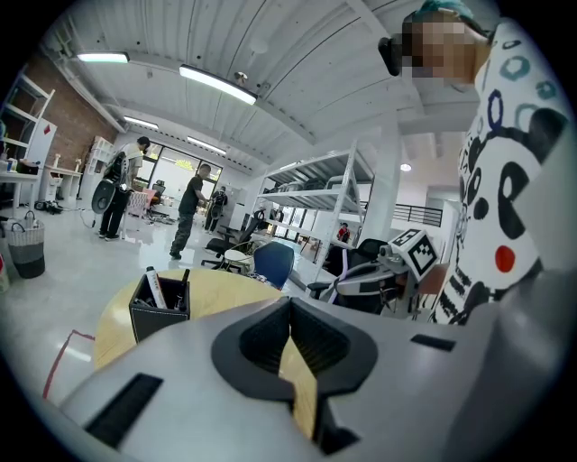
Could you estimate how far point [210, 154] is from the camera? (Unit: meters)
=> roughly 4.419m
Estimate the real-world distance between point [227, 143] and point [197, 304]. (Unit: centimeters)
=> roughly 426.7cm
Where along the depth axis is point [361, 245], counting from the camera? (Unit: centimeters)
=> roughly 117.8cm
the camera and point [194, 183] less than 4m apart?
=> yep
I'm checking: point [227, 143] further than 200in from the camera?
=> nope
